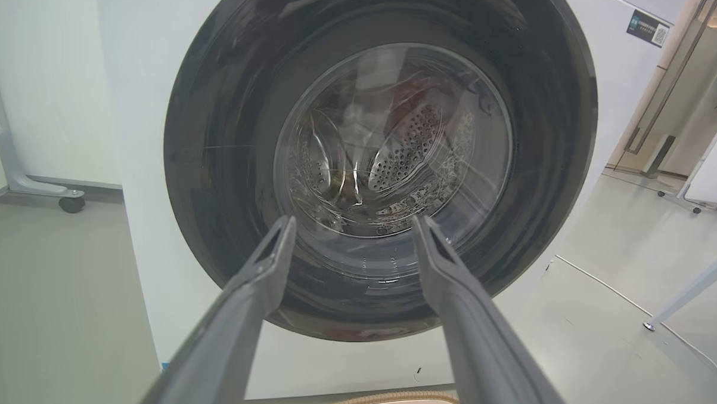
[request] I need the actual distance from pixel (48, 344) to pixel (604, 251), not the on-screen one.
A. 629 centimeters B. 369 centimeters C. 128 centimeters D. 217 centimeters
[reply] D
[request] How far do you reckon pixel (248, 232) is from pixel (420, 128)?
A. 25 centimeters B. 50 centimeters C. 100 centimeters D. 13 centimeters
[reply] A
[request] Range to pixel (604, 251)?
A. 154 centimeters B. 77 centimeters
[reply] A
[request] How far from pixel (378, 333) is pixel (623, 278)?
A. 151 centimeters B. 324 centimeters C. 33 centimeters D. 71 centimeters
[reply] A
